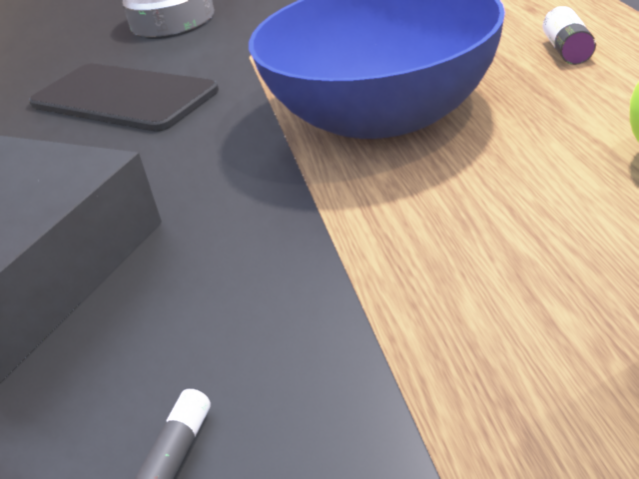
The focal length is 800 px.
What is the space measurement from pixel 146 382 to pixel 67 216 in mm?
105

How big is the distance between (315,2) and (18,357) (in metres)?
0.34

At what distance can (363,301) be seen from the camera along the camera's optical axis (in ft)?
1.36

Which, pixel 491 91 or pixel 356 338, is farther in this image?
pixel 491 91

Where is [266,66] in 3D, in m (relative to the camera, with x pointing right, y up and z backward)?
(-0.034, 0.110, -0.510)

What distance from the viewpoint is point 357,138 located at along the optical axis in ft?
1.77

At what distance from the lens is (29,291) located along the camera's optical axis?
1.366ft

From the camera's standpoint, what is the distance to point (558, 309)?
38.7 centimetres

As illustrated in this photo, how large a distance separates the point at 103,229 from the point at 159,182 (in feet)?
0.32

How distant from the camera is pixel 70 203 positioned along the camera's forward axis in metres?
0.44

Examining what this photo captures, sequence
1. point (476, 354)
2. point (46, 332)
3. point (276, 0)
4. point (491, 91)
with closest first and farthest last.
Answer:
point (476, 354) < point (46, 332) < point (491, 91) < point (276, 0)

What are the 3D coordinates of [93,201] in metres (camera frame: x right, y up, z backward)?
(-0.126, 0.021, -0.449)

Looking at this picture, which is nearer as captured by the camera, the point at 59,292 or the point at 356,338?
the point at 356,338

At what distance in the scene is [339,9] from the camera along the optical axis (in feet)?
2.01

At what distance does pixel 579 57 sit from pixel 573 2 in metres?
0.12

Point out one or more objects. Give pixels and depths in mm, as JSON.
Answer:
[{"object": "phone", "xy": [125, 96], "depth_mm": 656}, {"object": "battery", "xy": [569, 36], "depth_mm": 578}, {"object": "bowl", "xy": [376, 51], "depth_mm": 616}]

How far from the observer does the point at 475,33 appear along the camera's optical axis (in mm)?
569

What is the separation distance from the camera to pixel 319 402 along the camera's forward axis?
1.194 feet
